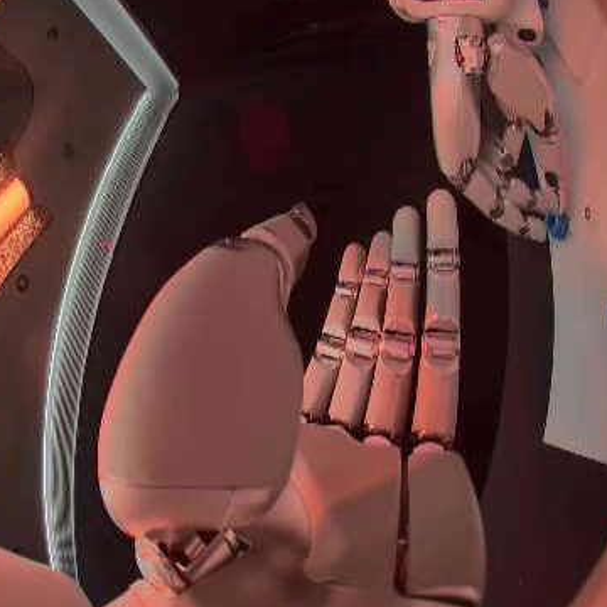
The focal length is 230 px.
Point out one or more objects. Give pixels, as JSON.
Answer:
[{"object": "small blue plastic peg", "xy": [557, 226]}]

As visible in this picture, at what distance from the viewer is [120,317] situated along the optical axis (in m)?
0.88

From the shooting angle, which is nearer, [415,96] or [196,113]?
[415,96]

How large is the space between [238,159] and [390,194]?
2.050ft

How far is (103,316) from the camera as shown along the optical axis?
921mm

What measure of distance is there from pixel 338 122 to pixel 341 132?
0.162 feet

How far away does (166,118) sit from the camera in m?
1.14

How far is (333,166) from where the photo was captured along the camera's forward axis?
0.74m

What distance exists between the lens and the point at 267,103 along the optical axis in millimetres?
892

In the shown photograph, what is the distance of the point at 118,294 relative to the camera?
914 millimetres

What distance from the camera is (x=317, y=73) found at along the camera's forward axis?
33.57 inches

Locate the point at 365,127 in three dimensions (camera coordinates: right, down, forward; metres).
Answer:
(0.241, -0.520, 0.735)

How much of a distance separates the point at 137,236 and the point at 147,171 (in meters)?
0.39

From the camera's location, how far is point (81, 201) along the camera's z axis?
762 millimetres

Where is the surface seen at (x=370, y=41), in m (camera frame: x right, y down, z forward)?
(0.368, -1.037, 0.815)

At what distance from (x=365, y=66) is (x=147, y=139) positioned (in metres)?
1.30

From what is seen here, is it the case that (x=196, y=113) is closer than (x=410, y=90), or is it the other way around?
(x=410, y=90)
